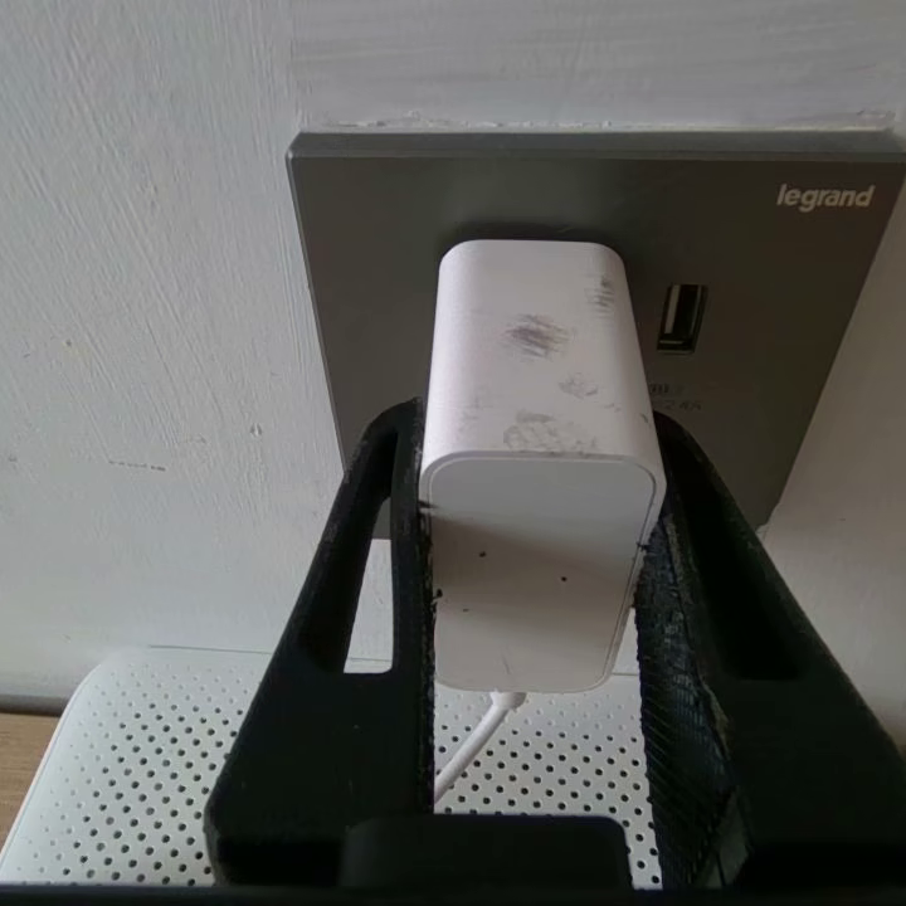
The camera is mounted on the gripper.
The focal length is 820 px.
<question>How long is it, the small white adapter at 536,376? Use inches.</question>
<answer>It measures roughly 2.8 in.</answer>
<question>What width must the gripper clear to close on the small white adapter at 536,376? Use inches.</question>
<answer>Just about 1.1 in.</answer>
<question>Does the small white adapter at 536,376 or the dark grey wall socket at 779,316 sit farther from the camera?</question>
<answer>The farther one is the dark grey wall socket.</answer>
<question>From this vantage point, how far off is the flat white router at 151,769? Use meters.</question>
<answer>0.226 m from the camera.</answer>
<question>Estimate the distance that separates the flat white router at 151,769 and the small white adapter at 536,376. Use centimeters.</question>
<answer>It comes to 18.2 cm.</answer>
